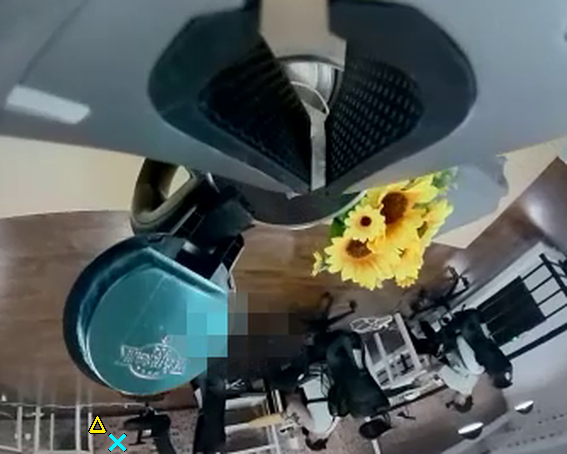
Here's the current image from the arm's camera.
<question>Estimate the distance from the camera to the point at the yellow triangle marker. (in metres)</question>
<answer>3.03 metres</answer>
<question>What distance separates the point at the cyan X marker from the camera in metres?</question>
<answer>2.90 metres</answer>
